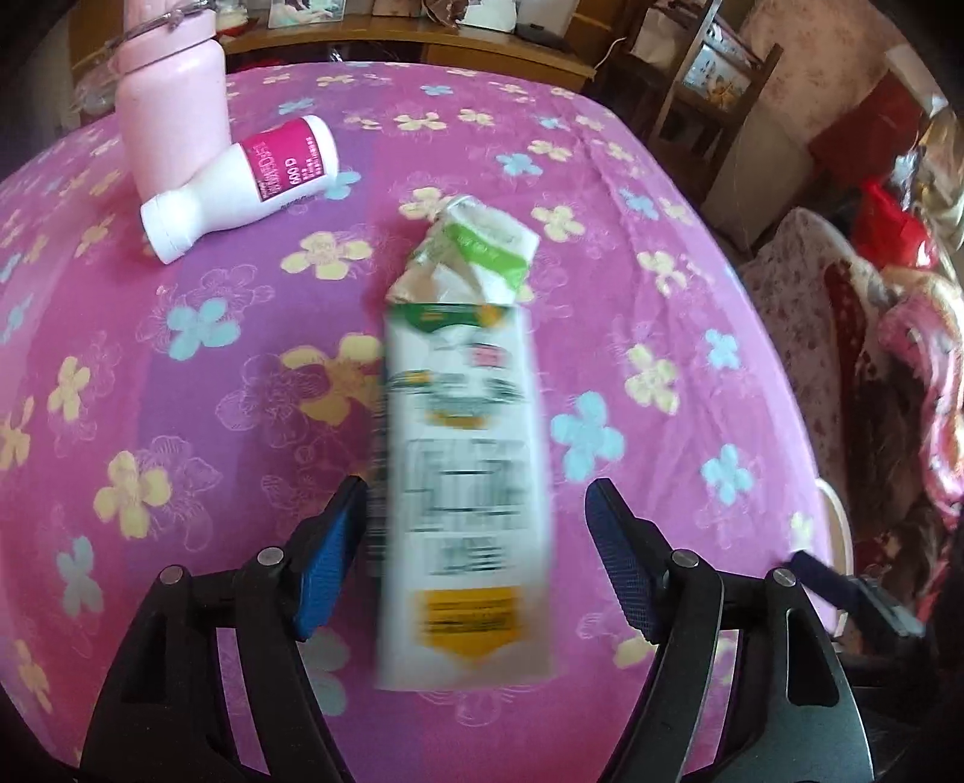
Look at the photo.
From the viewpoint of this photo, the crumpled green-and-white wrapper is 15.6 cm away.
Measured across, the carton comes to 4.8 cm.
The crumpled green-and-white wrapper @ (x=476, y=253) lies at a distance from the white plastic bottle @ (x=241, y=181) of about 12.5 cm.
